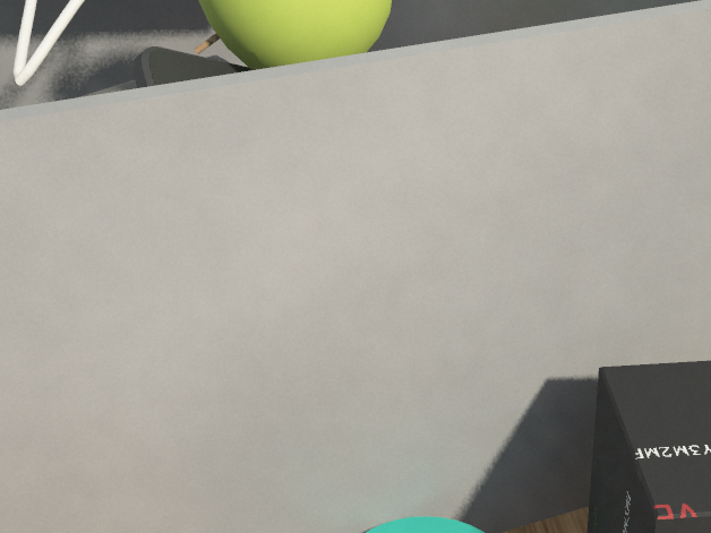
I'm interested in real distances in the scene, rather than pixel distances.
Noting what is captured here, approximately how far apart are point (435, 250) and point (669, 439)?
0.267 ft

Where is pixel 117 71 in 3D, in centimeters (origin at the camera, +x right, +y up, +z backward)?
(-13.2, 10.8, -66.3)

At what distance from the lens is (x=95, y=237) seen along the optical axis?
29.5cm

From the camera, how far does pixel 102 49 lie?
655mm

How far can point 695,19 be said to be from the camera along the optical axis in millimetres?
326

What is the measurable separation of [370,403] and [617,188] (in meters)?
0.096

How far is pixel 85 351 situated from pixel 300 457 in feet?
0.247

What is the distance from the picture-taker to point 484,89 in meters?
0.313

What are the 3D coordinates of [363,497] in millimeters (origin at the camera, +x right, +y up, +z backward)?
(3, -71, -365)

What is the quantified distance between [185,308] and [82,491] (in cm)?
6.1

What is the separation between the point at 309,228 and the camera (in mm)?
314

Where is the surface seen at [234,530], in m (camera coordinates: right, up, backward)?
(-0.036, -0.078, -0.353)

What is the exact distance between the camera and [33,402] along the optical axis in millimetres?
310

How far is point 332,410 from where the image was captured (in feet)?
1.132

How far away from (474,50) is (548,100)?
1.11 inches

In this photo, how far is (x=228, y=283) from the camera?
31.4 cm

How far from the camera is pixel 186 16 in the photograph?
0.662 m
